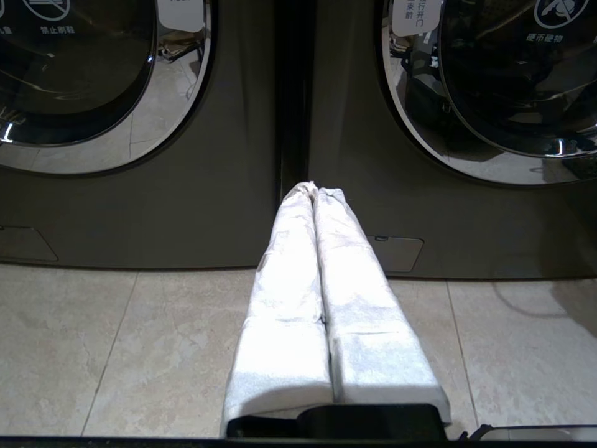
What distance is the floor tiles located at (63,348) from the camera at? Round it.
The depth is 79 cm.
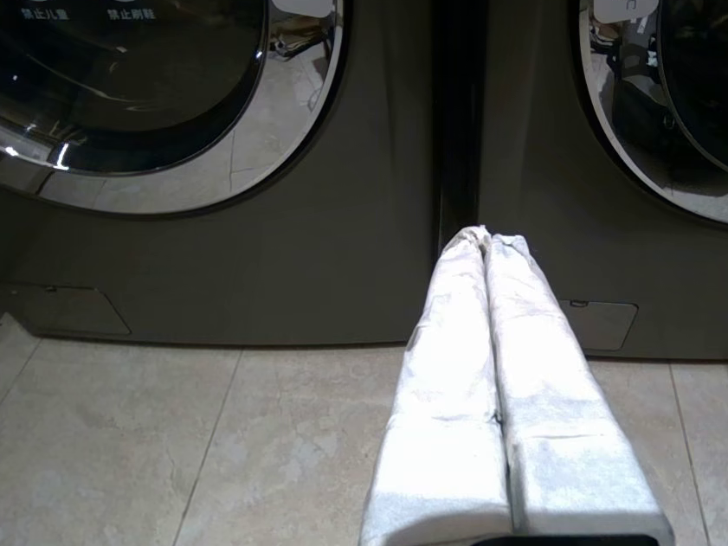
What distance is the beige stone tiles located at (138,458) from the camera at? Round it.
The depth is 86 cm.
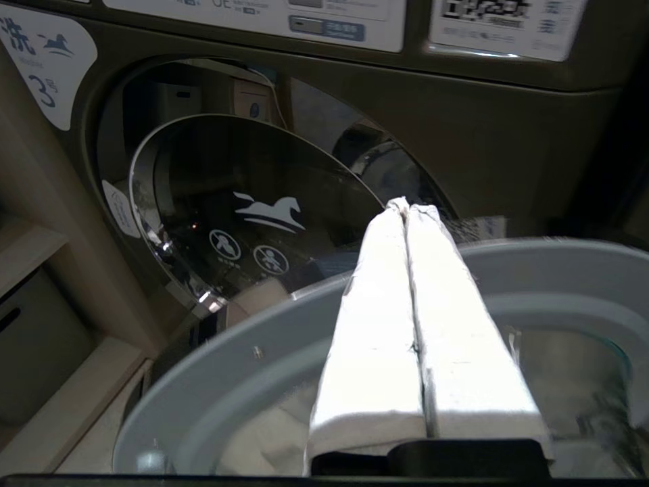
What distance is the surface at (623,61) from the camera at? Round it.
The depth is 31 cm.
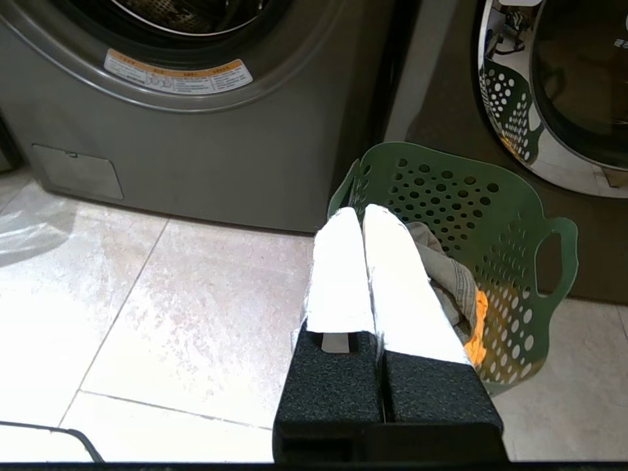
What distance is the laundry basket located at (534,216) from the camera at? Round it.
The depth is 63 cm.
